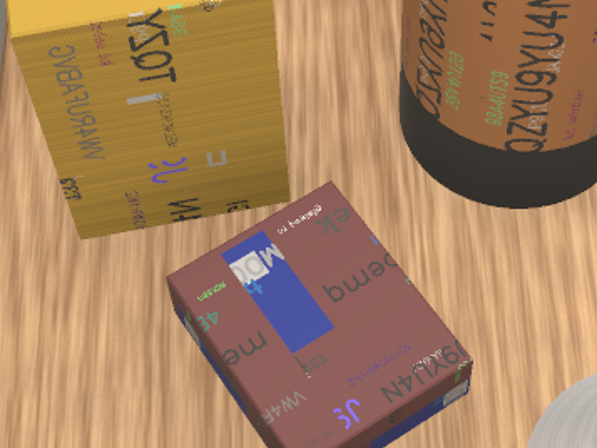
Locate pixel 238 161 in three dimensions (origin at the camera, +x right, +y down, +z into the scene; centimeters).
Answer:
(-2.1, -2.2, 51.6)

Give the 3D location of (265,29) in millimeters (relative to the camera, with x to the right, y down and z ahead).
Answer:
(-10, -60, 453)

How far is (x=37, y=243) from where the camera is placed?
1.782 feet

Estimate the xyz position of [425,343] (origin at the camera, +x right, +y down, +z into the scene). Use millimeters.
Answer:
(42, 40, 485)

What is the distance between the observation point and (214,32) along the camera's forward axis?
45.0 centimetres

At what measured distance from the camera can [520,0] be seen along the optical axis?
1.432ft

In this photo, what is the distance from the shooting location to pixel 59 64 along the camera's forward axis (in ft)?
1.472

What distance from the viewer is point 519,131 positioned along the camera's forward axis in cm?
49.7

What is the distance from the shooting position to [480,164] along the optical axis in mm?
521

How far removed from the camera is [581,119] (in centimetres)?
49.5

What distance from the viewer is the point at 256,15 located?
0.446m

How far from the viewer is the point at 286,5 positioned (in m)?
0.593
